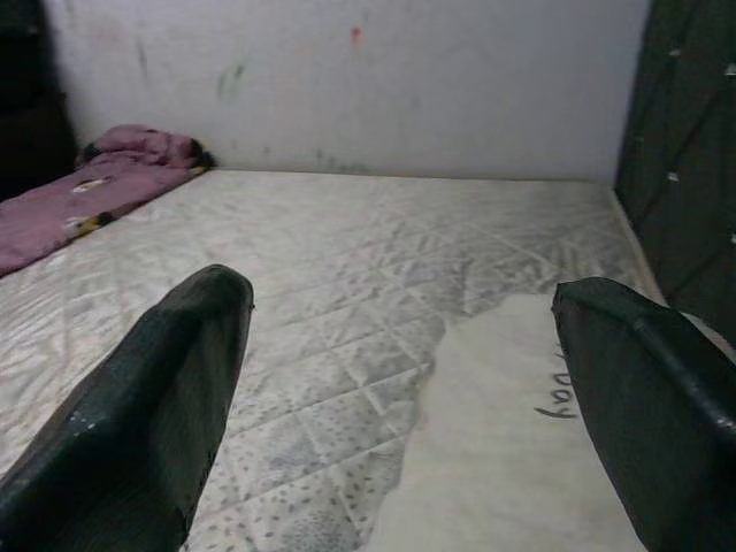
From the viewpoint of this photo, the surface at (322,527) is 47 centimetres away.
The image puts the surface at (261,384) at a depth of 65 centimetres.
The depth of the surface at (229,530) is 47 centimetres.
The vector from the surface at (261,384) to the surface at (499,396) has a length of 37 centimetres.
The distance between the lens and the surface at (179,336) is 7 centimetres.
